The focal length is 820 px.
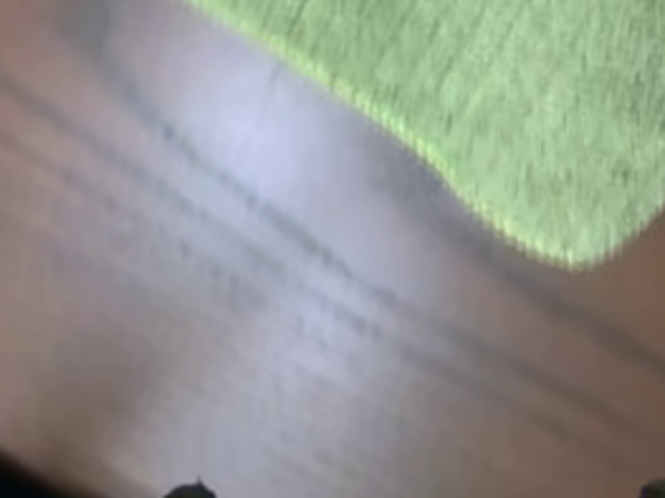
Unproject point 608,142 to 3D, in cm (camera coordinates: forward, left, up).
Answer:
(18.1, -6.3, 2.4)

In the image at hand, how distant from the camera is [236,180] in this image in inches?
8.68

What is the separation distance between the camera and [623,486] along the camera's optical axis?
0.707ft

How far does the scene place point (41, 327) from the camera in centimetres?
26.4

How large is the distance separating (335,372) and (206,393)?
4.4 centimetres

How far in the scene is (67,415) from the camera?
275 millimetres

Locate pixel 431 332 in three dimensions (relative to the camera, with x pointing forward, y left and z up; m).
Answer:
(0.218, -0.027, -0.022)

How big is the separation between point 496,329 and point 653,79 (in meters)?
0.074

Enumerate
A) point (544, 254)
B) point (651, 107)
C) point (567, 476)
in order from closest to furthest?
point (651, 107)
point (544, 254)
point (567, 476)

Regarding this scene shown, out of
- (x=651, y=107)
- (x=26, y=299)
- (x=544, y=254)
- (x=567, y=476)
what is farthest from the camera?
(x=26, y=299)

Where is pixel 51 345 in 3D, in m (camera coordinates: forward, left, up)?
(0.265, 0.086, -0.030)

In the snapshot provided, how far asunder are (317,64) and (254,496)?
139 mm

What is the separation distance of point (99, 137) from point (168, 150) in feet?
0.067

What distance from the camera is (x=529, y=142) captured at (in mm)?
187

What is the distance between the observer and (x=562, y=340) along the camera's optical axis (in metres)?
0.205

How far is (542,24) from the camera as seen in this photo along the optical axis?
0.177 metres

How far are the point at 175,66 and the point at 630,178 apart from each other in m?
0.116

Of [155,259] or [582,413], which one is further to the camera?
[155,259]

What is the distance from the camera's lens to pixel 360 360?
0.229 m

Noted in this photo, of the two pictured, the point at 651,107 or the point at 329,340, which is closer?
the point at 651,107

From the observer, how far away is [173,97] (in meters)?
0.217

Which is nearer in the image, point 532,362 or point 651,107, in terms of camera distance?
point 651,107

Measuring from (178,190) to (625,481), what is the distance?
0.474 feet
